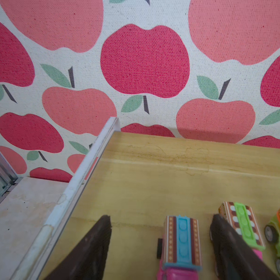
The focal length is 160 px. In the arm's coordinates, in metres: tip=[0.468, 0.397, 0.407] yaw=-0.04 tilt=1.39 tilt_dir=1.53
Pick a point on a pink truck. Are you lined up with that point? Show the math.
Pink truck: pixel (181, 242)
Where the gripper would land if lowered vertically: (158, 256)
Error right in the picture ≈ 0.016 m
Error up in the picture ≈ -0.001 m
Picture right, in the arm's axes = (cos(yaw), sin(yaw)) = (cos(-0.04), sin(-0.04)) = (0.999, -0.040)
Picture up, in the arm's axes = (-sin(yaw), cos(yaw)) = (0.040, 0.999)
Move = error right · picture right + error up · picture up = 0.016 · (0.999, -0.040) + (-0.001) · (0.040, 0.999) = (0.016, -0.002) m
Target = tip + move = (0.468, 0.397) + (0.016, -0.002) = (0.484, 0.395) m
Distance to move = √(0.016² + (-0.002)²) = 0.016 m
Lined up (within 0.02 m)? 0.016 < 0.02, so yes
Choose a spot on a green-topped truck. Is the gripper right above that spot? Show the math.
Green-topped truck: pixel (245, 225)
Where the gripper would land if lowered vertically: (158, 256)
Error right in the picture ≈ 0.065 m
Error up in the picture ≈ 0.010 m
Picture right, in the arm's axes = (cos(yaw), sin(yaw)) = (cos(-0.04), sin(-0.04)) = (0.999, -0.040)
Picture up, in the arm's axes = (-sin(yaw), cos(yaw)) = (0.040, 0.999)
Move = error right · picture right + error up · picture up = 0.065 · (0.999, -0.040) + 0.010 · (0.040, 0.999) = (0.065, 0.007) m
Target = tip + move = (0.468, 0.397) + (0.065, 0.007) = (0.533, 0.404) m
Distance to move = √(0.065² + 0.007²) = 0.065 m
Lined up (within 0.02 m)? 0.065 ≥ 0.02, so no
